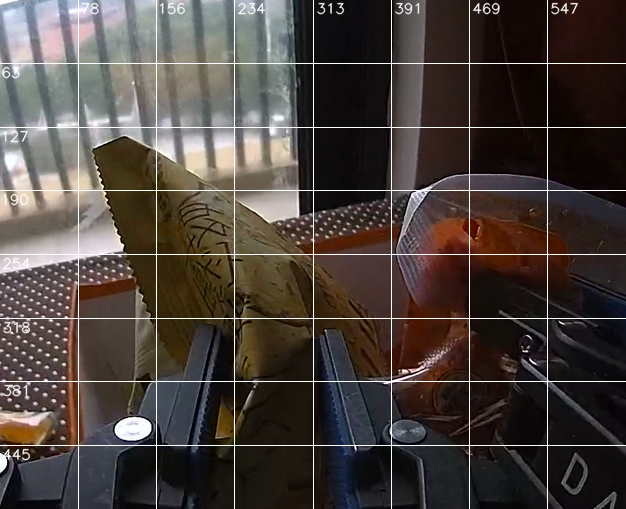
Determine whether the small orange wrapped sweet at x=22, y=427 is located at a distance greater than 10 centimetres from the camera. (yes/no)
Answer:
yes
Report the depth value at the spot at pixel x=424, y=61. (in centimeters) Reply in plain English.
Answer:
Maybe 55.6 centimetres.
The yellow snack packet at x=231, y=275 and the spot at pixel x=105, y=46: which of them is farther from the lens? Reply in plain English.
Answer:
I'd go with the spot at pixel x=105, y=46.
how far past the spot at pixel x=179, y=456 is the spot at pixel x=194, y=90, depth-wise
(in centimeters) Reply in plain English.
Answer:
By about 55.0 centimetres.
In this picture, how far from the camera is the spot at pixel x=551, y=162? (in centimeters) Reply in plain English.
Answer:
Estimated at 58.0 centimetres.
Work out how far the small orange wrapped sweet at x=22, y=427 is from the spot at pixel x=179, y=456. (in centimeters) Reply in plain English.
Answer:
Looks like 28.8 centimetres.
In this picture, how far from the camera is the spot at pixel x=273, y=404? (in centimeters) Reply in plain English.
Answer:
10.3 centimetres from the camera.
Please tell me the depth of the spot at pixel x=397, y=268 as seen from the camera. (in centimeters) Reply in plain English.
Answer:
It's roughly 31.5 centimetres from the lens.
